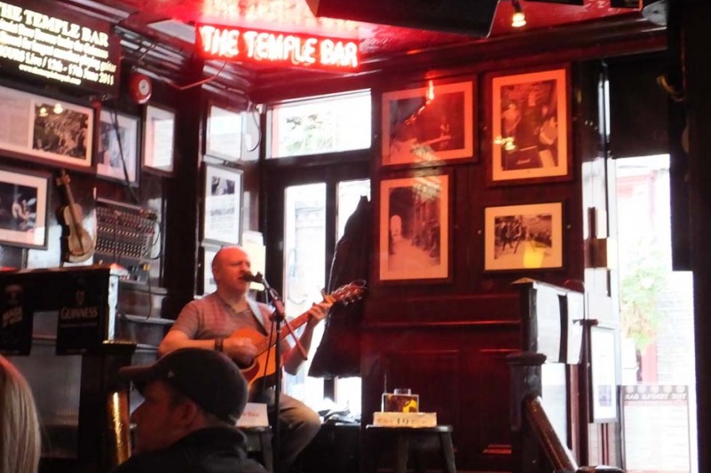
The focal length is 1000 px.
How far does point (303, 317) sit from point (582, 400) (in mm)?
1910

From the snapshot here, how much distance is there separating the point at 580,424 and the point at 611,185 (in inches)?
64.7

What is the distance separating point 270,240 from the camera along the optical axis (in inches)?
315

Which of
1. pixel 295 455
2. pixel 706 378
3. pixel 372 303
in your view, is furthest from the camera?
pixel 372 303

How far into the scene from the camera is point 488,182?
22.6 ft

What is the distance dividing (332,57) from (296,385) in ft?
8.19

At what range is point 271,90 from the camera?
7.91 meters

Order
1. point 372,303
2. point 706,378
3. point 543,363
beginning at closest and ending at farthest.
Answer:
point 706,378, point 543,363, point 372,303

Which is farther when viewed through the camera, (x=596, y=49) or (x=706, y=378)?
(x=596, y=49)

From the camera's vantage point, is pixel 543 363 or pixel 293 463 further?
pixel 293 463

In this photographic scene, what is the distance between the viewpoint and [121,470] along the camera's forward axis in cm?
237

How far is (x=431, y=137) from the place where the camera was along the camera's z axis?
7142 mm

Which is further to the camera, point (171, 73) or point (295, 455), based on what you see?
point (171, 73)

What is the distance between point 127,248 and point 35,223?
755 mm

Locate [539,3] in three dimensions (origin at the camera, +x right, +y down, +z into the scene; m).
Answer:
(1.15, -1.46, 6.33)

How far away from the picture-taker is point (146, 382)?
285cm

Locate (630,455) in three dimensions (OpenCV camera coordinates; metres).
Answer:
(1.85, 1.48, 6.73)

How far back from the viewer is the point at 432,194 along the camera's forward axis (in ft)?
23.2

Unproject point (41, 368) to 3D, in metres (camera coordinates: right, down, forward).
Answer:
(-1.83, 0.77, 5.80)

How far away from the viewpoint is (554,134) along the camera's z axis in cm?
674

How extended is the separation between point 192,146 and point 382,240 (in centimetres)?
158

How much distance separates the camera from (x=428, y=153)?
714 cm

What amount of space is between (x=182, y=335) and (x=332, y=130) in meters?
2.48
